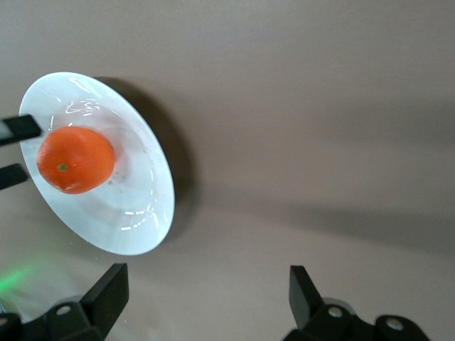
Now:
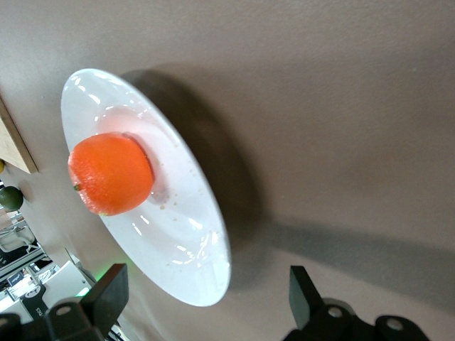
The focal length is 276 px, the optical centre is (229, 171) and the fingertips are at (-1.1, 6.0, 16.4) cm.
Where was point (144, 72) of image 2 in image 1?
[109, 79]
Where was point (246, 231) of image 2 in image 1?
[179, 194]
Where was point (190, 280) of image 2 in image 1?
[134, 235]
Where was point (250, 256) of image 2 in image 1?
[181, 211]
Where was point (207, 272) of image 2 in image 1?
[152, 223]
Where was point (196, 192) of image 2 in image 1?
[148, 168]
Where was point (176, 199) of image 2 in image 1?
[125, 175]
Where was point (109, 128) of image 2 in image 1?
[71, 122]
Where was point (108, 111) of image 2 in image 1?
[71, 107]
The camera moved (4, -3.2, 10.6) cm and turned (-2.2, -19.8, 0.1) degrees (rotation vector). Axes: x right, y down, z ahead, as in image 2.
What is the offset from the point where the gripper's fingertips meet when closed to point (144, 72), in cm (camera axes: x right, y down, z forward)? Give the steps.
Match in image 1: (109, 79)
Lens distortion: small
Corrected for the turn = (109, 79) rotated by (2.2, 19.8, -0.1) degrees = (210, 75)
Shift in x = 210 - 144 = 66 px
Pixels from centre = 210 - 229 = -19 px
Depth = (focal length * move right - pixels from centre * move ahead) / shift = (276 * 4 - (-19) * 10.6) / 66 = (1104 - (-201.4)) / 66 = 1305.4 / 66 = 19.8 cm
Right of the camera = (x - centre x) * depth / focal length = (144 - 229) * 19.8 / 276 = -6.1 cm
Down from the camera = (y - centre y) * depth / focal length = (72 - 171) * 19.8 / 276 = -7.1 cm
Offset = (right, down, depth) - fingertips = (-6.1, -7.1, 19.8) - (-1.1, 6.0, 16.4) = (-5.0, -13.1, 3.4) cm
Between the fingers? no
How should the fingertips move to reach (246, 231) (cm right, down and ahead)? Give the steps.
Match in image 1: (179, 194)
Lens distortion: small
Corrected for the turn = (179, 194) rotated by (2.2, 19.8, -0.1) degrees = (275, 183)
Shift in y = 183 - 231 = -48 px
Pixels from centre = 183 - 171 = 12 px
Depth = (focal length * move down - pixels from centre * move ahead) / shift = (276 * (-3.2) - 12 * 10.6) / (-48) = (-883.2 - 127.2) / (-48) = -1010.4 / (-48) = 21.1 cm
Right of the camera = (x - centre x) * depth / focal length = (246 - 229) * 21.1 / 276 = 1.3 cm
Down from the camera = (y - centre y) * depth / focal length = (231 - 171) * 21.1 / 276 = 4.6 cm
Offset = (right, down, depth) - fingertips = (1.3, 4.6, 21.1) - (-1.1, 6.0, 16.4) = (2.4, -1.4, 4.7) cm
Between the fingers? no
